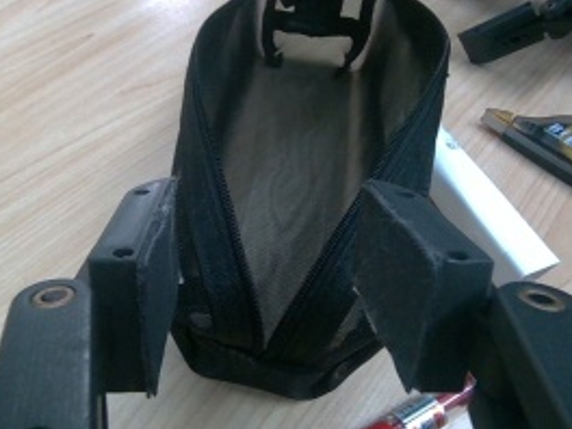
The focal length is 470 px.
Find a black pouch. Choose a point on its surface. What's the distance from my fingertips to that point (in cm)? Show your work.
Where the fingertips would meet: pixel (265, 235), depth ≈ 11.4 cm
Black pouch: pixel (315, 85), depth ≈ 27.4 cm
Forward = object depth − fingertip depth = 27.4 − 11.4 = 16.0 cm
Right of the fingertips ≈ 4.3 cm
Down from the fingertips ≈ -7.7 cm
Distance = √(forward² + right² + down²) = √(16.0² + 4.3² + (-7.7)²) = 18.3 cm
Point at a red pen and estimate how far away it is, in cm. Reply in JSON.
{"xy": [421, 414], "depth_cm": 16.2}
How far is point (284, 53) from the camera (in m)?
0.286
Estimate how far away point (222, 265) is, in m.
0.128
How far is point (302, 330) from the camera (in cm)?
13.2
